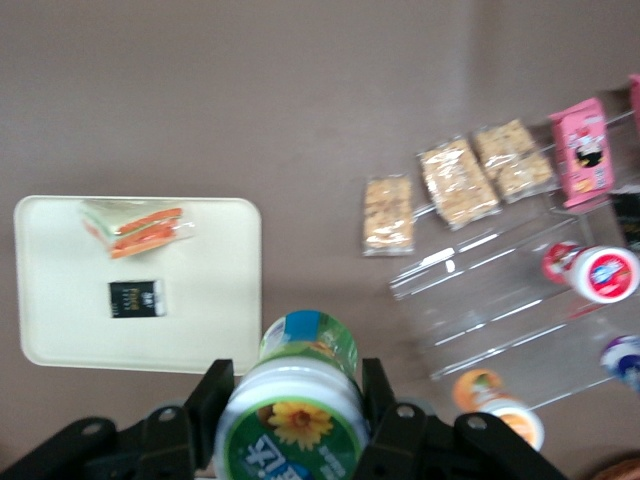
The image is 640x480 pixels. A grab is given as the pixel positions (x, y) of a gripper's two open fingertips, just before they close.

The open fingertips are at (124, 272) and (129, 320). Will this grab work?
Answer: Yes

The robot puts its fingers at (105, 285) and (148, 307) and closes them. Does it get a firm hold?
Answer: No

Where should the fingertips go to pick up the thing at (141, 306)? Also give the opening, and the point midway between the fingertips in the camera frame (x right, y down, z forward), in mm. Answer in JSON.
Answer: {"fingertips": [[138, 272], [143, 320]], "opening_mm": 73, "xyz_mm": [-278, 85, 581]}

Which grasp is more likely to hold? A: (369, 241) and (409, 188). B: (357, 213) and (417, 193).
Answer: B

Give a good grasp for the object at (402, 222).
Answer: [[357, 213], [418, 214]]

